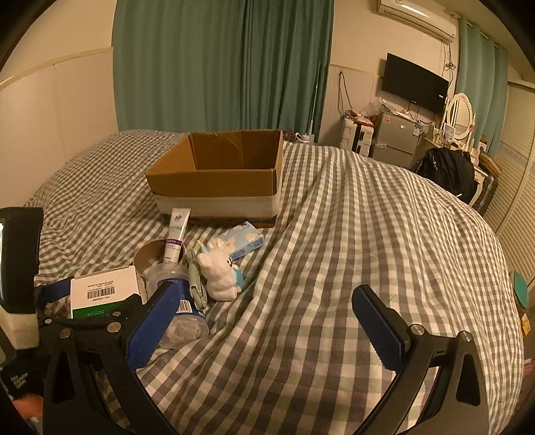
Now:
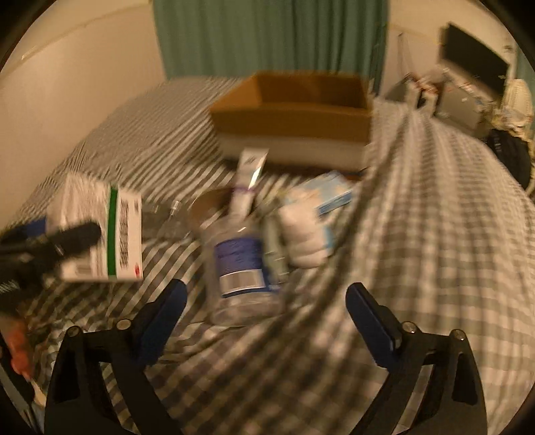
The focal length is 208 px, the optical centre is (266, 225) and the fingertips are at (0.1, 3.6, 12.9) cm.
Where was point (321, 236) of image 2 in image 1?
[232, 276]
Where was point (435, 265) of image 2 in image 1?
[324, 288]
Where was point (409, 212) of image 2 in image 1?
[309, 248]
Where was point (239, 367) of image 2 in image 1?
[176, 378]
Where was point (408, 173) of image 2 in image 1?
[315, 214]
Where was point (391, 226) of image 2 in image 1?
[291, 262]
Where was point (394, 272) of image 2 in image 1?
[288, 298]
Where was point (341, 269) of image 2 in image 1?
[247, 300]
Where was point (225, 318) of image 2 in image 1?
[165, 342]
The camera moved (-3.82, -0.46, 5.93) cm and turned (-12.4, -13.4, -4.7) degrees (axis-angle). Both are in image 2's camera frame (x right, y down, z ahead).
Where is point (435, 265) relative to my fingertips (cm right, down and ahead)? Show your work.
Match in image 1: (324, 288)
Lens distortion: too large to triangulate
Depth by eye ≈ 12.3 cm
Right of the camera ≈ 13.5 cm
Down from the camera ≈ 3.2 cm
From the fingertips = (right, down, depth) − fingertips = (13.5, 3.2, 12.3) − (0.1, 3.6, 12.9) = (13.4, -0.4, -0.6) cm
Would the fingertips close on that exact spot? no
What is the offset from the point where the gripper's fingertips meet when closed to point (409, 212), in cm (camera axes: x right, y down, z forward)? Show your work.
Match in image 1: (309, 248)
Lens distortion: too large to triangulate
Depth by eye ≈ 18.5 cm
Right of the camera ≈ 15.4 cm
Down from the camera ≈ -1.3 cm
From the fingertips = (right, down, depth) − fingertips = (15.4, -1.3, 18.5) − (0.1, 3.6, 12.9) = (15.3, -4.9, 5.6) cm
Would the fingertips close on that exact spot? no
